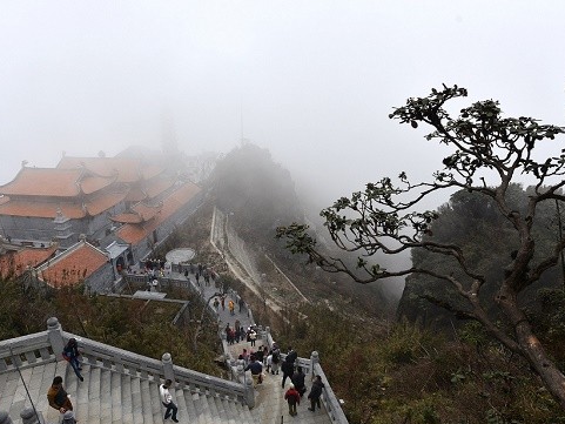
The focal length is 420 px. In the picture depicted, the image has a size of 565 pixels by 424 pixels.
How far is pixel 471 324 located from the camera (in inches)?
385

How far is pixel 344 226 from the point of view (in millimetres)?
7502

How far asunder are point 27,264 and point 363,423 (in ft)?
67.7

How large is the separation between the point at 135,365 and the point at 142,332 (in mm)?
3797

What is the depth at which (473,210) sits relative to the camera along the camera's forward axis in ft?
92.8

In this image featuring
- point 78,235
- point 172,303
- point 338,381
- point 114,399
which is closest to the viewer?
point 114,399

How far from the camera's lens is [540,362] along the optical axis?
4842mm

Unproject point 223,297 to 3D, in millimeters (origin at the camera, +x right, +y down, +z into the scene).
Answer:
(-3854, 5621, 27609)

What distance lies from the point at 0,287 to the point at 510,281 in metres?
13.7

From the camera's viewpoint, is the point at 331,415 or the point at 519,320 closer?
the point at 519,320

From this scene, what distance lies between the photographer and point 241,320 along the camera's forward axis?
25.8 metres

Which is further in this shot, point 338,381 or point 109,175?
point 109,175

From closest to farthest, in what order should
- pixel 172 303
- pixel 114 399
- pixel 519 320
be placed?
pixel 519 320, pixel 114 399, pixel 172 303

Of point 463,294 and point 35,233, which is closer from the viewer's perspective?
point 463,294

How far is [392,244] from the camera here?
223 ft

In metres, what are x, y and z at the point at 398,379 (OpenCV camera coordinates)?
(3.62, 5.24, 13.32)

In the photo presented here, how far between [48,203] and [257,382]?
27735 mm

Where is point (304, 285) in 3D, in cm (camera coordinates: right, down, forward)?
(208, 697, 3994)

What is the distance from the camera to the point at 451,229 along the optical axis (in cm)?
2881

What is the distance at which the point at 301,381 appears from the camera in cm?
1227

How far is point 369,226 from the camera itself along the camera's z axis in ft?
25.3

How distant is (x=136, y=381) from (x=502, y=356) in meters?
8.83

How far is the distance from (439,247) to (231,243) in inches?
1459
